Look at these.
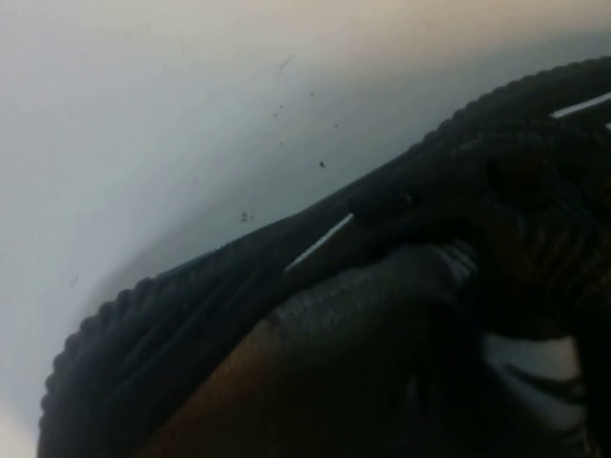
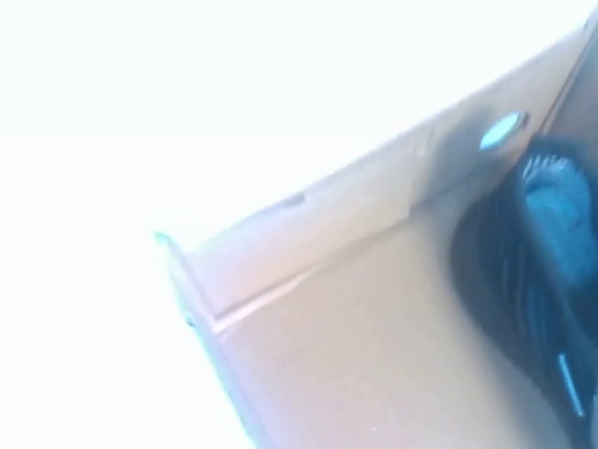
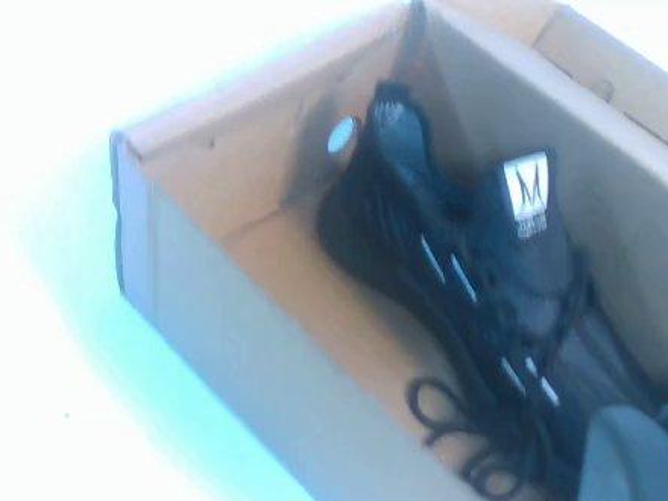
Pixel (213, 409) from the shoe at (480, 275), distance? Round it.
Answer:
16 centimeters
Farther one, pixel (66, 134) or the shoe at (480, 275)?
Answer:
pixel (66, 134)
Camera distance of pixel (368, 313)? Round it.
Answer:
55 centimeters
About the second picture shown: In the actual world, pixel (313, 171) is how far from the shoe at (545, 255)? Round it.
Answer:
10 centimeters
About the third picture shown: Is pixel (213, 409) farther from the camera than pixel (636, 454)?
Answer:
yes
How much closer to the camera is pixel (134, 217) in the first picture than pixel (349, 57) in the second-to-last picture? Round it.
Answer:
29 centimeters
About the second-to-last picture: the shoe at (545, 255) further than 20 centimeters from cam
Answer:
yes
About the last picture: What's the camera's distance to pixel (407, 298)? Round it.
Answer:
52 centimeters
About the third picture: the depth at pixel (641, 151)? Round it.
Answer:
50 centimeters
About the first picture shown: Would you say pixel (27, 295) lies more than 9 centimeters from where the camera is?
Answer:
yes
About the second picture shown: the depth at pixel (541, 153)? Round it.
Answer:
35 centimeters
